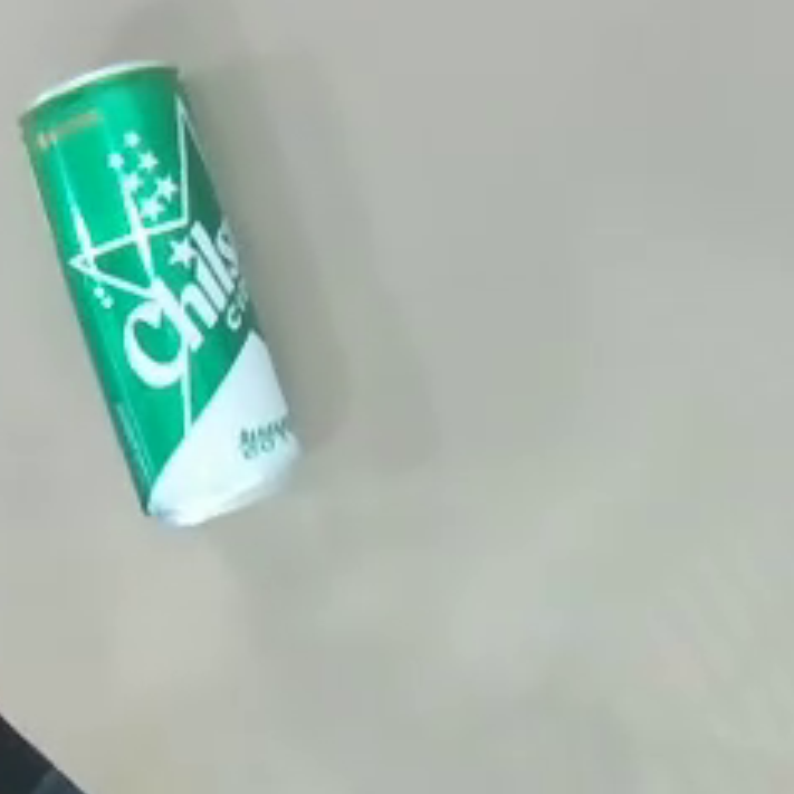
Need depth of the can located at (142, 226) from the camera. The camera sees the can located at (142, 226) at a depth of 32.3 centimeters.
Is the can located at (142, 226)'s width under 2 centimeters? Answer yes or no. No.
